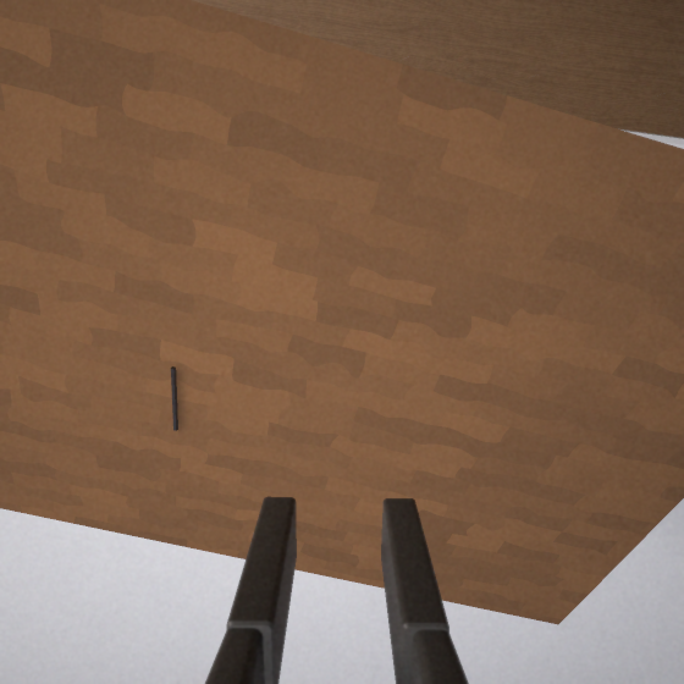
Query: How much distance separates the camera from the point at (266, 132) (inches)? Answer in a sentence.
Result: From where the picture was taken, the point at (266, 132) is about 7.0 in away.
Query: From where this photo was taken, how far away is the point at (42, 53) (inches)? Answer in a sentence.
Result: The camera is separated from the point at (42, 53) by 6.7 in.
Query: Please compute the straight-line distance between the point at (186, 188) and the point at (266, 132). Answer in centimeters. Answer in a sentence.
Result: The segment joining the point at (186, 188) and the point at (266, 132) has a length of 4.4 cm.
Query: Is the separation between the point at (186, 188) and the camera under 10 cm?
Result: no
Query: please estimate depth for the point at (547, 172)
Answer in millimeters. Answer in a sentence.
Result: Relative to the camera, the point at (547, 172) sits at a depth of 180 mm.
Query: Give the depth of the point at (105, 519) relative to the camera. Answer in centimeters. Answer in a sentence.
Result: The point at (105, 519) is at a depth of 31.4 cm.
